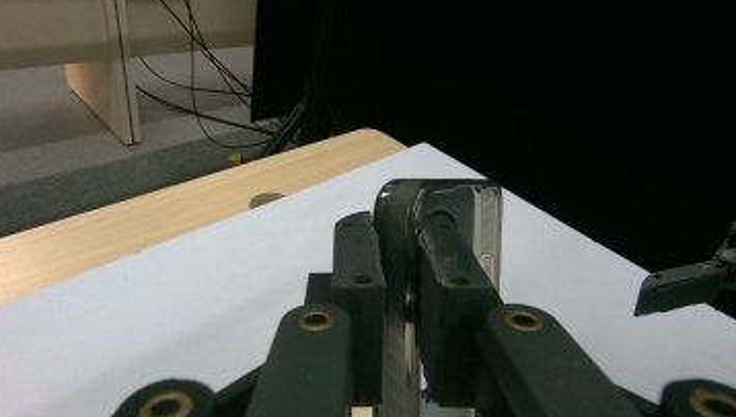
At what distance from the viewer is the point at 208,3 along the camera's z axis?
59.59 inches

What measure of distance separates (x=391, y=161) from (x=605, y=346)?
0.308m

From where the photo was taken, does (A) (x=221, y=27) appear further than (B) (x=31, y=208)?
Yes

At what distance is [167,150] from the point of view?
1.662m

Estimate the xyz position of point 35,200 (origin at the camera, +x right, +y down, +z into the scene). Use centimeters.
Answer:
(-101.1, -2.5, 132.2)

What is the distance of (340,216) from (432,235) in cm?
36.2

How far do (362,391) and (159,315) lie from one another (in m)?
0.285

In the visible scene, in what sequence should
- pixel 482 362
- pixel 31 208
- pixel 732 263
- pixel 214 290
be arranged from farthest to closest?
pixel 31 208
pixel 214 290
pixel 732 263
pixel 482 362

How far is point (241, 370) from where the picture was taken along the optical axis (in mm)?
297

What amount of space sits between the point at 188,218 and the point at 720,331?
0.516 meters

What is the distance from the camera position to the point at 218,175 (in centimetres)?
50.7

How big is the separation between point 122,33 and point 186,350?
1.432 metres

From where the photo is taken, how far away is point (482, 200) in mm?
119

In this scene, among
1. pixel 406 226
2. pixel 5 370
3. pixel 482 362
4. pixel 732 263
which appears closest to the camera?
pixel 482 362

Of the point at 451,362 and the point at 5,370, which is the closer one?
the point at 451,362

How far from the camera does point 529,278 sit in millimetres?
432

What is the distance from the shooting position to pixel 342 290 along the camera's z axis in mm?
78

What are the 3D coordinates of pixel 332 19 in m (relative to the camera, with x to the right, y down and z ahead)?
(-0.106, -0.554, 1.318)

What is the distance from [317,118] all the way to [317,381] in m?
1.486

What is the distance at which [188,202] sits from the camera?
0.458 meters

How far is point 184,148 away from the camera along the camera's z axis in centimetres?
169.2

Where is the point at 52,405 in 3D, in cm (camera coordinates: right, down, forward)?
(-18.6, 11.7, 25.3)

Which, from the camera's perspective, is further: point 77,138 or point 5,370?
point 77,138
